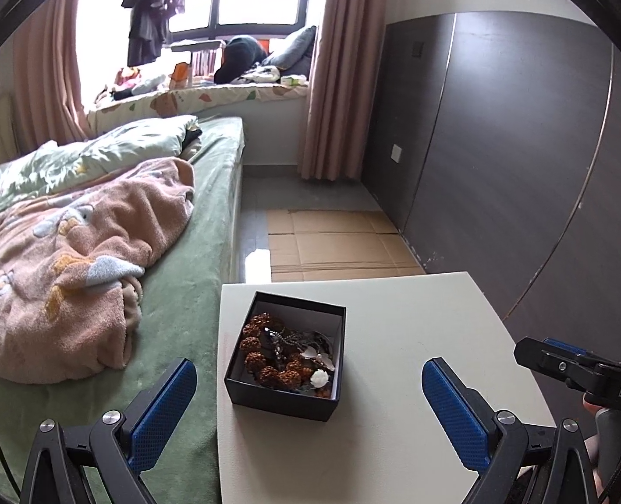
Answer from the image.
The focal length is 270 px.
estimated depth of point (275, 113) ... 153.2 centimeters
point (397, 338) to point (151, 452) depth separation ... 27.8 centimeters
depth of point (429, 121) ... 104.0 centimeters
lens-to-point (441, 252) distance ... 103.9 centimeters
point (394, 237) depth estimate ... 135.0 centimeters
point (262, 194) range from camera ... 158.6 centimeters
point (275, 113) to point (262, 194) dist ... 53.6 centimeters
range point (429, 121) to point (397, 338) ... 109.2 centimeters
